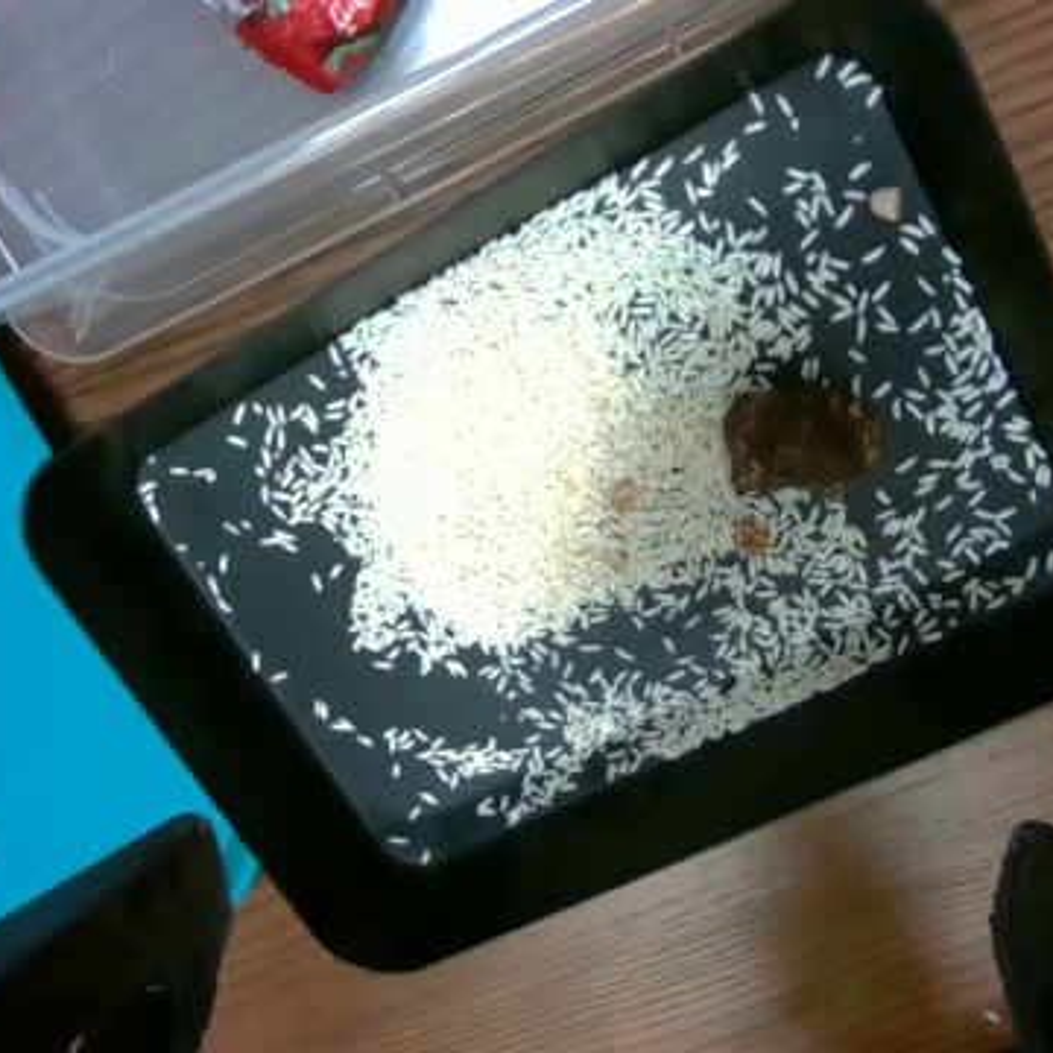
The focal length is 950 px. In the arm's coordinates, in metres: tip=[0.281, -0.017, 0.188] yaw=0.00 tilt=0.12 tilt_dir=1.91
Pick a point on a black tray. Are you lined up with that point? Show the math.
Black tray: at (396, 911)
Spot straight below the gripper: (637, 440)
Gap right in the picture ≈ -0.079 m
Gap up in the picture ≈ -0.159 m
Picture right, in the arm's axes = (cos(yaw), sin(yaw)) = (cos(0.00), sin(0.00)) = (1.000, 0.000)
Picture up, in the arm's axes = (-sin(yaw), cos(yaw)) = (0.000, 1.000)
Move = gap right × picture right + gap up × picture up = -0.079 × (1.000, 0.000) + (-0.159) × (0.000, 1.000) = (-0.079, -0.159) m
New position = tip + move = (0.281, -0.017) + (-0.079, -0.159) = (0.202, -0.176) m
Distance to move = √((-0.079)² + (-0.159)²) = 0.178 m
Lined up (within 0.02 m)? 0.178 ≥ 0.02, so no
